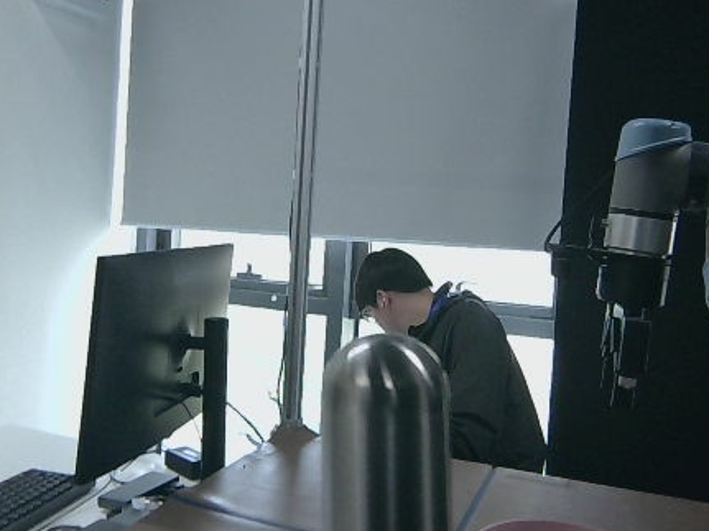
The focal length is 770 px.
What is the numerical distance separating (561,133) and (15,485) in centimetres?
192.2

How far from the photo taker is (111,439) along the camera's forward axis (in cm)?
114.1

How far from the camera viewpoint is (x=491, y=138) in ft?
8.523

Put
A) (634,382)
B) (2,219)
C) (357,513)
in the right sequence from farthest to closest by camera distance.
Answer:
(2,219)
(634,382)
(357,513)

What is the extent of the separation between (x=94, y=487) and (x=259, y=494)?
402mm

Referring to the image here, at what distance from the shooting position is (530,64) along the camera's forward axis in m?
2.546

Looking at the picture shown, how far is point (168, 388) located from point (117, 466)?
0.584 feet

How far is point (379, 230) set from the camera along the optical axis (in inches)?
107.89

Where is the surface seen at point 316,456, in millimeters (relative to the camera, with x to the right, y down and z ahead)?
(-67, 336, 1367)

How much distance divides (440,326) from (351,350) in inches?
80.05

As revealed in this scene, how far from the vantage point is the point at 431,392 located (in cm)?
14.3

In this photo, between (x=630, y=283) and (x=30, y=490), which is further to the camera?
(x=30, y=490)

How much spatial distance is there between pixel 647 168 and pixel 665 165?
0.019 meters

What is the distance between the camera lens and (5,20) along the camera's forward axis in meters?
2.477

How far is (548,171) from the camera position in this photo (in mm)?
2545

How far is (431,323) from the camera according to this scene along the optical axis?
219.4 cm

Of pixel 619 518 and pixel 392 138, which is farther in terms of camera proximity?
pixel 392 138

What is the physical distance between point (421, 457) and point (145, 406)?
116.5 centimetres

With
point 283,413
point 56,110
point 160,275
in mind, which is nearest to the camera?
point 160,275

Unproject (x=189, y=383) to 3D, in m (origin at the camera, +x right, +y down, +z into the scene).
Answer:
(-0.298, 0.214, 1.394)

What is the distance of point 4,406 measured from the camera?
261.0 centimetres

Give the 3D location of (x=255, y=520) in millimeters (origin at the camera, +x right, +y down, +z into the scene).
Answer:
(-137, 354, 1081)
